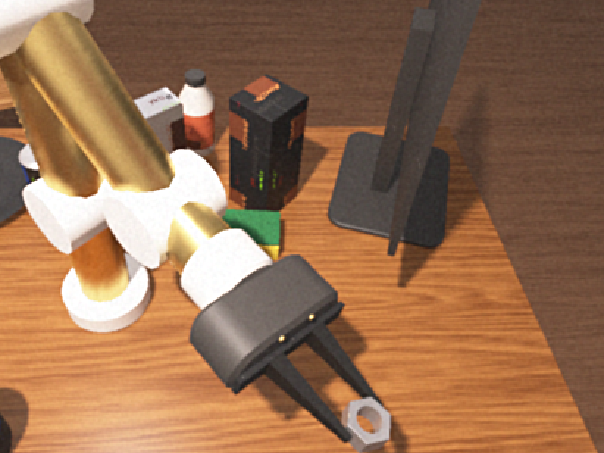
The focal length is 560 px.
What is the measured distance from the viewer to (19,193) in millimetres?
780

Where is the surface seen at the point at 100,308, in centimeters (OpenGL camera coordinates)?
(-23.6, -9.6, -64.5)

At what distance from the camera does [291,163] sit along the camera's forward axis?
76.7 cm

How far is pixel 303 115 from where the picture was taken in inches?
28.29

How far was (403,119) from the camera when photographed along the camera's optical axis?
746 millimetres

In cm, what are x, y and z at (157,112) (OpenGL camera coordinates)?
(-17.5, 13.8, -65.9)

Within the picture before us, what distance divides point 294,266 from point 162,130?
1.025 feet

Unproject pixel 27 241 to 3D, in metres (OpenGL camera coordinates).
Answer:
(-0.375, -0.021, -0.739)

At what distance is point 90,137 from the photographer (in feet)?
1.436

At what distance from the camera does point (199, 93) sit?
80.1cm

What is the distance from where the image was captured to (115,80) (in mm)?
439

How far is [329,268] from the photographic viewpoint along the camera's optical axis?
29.90 inches

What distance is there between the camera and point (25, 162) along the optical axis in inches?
25.71
